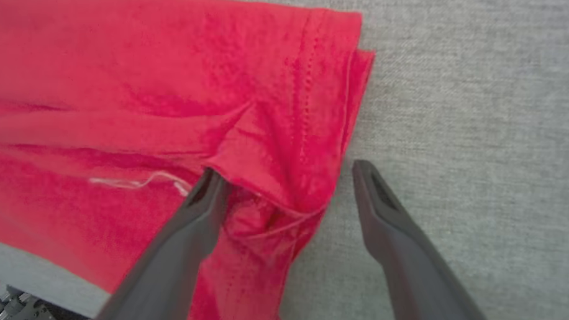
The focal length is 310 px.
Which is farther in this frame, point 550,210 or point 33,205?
point 33,205

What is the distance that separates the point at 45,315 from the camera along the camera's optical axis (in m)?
0.42

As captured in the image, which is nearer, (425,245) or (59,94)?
(425,245)

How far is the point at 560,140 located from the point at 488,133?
2.1cm

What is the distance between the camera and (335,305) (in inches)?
4.78

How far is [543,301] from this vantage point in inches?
3.99

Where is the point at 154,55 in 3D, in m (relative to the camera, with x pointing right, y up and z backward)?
(-0.051, 0.041, -0.117)

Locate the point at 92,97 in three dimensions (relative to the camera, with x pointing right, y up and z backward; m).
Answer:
(-0.082, 0.027, -0.127)

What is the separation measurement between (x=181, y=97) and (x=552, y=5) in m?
0.13

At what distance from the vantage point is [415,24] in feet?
0.33

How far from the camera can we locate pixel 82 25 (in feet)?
0.41

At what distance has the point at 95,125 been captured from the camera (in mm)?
124

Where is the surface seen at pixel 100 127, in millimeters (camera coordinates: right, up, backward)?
(-76, 13, -123)

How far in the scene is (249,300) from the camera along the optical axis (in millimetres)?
122

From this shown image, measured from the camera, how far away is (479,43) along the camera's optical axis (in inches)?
3.75

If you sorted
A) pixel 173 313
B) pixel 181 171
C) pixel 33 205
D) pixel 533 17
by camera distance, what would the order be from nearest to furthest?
pixel 173 313 → pixel 533 17 → pixel 181 171 → pixel 33 205

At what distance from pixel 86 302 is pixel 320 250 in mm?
137

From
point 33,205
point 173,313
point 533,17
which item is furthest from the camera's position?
point 33,205

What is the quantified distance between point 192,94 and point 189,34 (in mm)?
23

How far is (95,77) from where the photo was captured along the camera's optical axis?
0.413 ft

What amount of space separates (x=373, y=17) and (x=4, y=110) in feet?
0.59

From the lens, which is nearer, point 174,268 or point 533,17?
point 174,268
